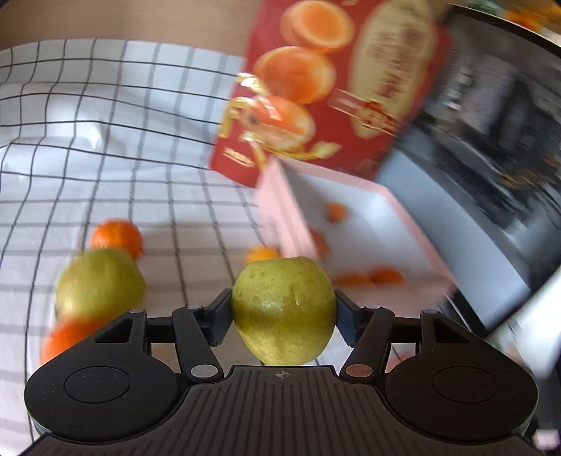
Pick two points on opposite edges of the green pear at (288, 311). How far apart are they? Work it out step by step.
Physical span ≈ 5.1 cm
Opposite edges: (232, 314), (336, 309)
Apparent span = √((336 - 232)² + (314 - 309)²) = 104 px
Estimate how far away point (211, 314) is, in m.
0.102
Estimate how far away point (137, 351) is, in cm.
6.4
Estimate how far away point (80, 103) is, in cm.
22.0
